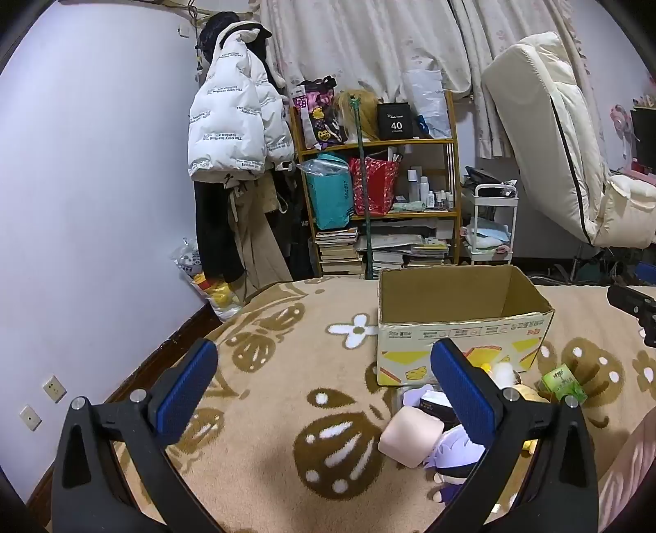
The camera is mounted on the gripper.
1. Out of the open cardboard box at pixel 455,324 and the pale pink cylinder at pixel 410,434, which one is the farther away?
the open cardboard box
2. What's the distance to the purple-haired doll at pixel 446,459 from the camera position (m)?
0.170 m
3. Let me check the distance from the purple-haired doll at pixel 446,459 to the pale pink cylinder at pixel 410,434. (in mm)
54 mm
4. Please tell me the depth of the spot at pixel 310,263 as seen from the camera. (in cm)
127.5 cm
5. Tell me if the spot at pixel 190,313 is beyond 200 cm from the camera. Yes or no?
no
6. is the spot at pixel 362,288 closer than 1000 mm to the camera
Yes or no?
yes
